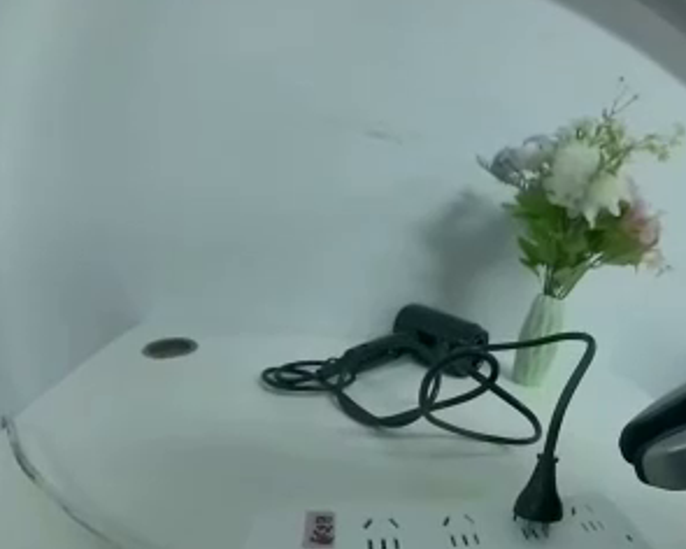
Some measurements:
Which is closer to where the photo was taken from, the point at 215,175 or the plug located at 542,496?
the plug located at 542,496
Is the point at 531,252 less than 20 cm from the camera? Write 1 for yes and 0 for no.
0
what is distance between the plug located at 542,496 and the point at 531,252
roughly 33.8 cm
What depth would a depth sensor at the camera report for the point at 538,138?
roughly 40.6 cm
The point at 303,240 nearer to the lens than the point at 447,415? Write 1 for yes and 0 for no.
0
